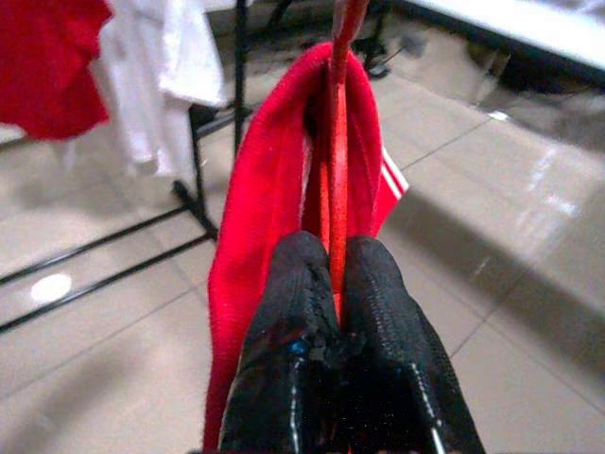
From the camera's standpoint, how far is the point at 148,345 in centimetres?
83.1

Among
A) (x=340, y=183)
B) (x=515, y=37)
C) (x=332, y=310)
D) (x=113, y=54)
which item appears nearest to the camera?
(x=332, y=310)

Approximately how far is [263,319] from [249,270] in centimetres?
4.8

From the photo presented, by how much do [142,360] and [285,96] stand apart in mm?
842

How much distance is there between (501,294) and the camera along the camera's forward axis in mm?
1009

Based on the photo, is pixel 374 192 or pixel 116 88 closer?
pixel 374 192

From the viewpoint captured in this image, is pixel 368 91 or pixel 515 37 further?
pixel 515 37

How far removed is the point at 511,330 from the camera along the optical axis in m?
0.936

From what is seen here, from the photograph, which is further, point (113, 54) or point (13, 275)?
point (13, 275)

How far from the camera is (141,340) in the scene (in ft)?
2.742

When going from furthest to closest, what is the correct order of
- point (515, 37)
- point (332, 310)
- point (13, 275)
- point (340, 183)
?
point (13, 275) → point (515, 37) → point (340, 183) → point (332, 310)

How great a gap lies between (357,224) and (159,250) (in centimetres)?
96.5

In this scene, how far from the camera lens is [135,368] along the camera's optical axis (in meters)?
0.798

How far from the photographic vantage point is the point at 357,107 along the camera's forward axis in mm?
110

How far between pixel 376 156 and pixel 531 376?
0.964m

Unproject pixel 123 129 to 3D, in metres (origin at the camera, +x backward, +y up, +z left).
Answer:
(-0.748, 0.183, 0.350)

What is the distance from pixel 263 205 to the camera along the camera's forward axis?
0.376 ft

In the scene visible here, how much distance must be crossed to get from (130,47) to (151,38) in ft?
0.144

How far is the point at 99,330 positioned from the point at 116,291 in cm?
9.9

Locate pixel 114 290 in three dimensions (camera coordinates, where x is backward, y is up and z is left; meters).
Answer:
(-0.911, -0.162, 0.446)

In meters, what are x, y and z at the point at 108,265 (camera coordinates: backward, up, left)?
(-0.959, -0.107, 0.487)

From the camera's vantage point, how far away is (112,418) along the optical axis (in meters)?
0.735

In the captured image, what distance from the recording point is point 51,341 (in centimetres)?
82.2
